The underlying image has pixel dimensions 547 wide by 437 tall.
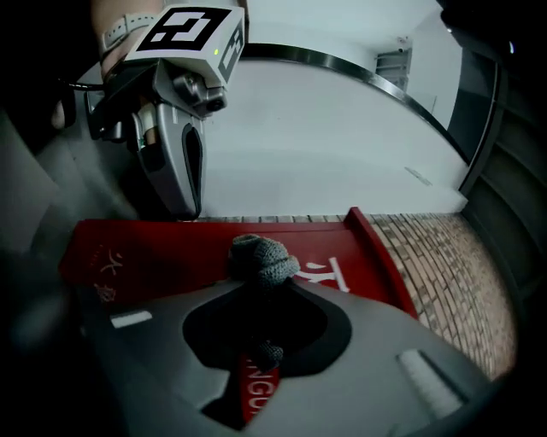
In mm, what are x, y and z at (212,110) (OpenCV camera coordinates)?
(-62, -108, 106)

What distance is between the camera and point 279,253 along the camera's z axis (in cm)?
10.6

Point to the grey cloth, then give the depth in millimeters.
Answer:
(262, 256), 104 millimeters

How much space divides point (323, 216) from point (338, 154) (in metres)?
0.26

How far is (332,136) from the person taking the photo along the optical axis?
1.384 feet

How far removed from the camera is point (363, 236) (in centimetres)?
14.8

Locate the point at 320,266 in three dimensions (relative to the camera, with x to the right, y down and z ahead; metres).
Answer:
(0.051, 0.054, 0.124)

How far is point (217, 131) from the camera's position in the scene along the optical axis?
1.277ft

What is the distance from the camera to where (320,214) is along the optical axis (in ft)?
1.55

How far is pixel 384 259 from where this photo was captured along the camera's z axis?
0.383 ft

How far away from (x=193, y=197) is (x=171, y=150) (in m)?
0.05

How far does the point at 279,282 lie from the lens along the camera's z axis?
93mm

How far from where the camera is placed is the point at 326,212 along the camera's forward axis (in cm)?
47.1

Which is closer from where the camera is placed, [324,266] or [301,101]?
[324,266]

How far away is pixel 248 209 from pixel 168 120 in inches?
14.80

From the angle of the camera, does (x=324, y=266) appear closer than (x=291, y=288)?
No

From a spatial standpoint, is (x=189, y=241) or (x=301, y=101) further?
(x=301, y=101)

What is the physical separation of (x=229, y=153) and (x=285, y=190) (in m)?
0.25
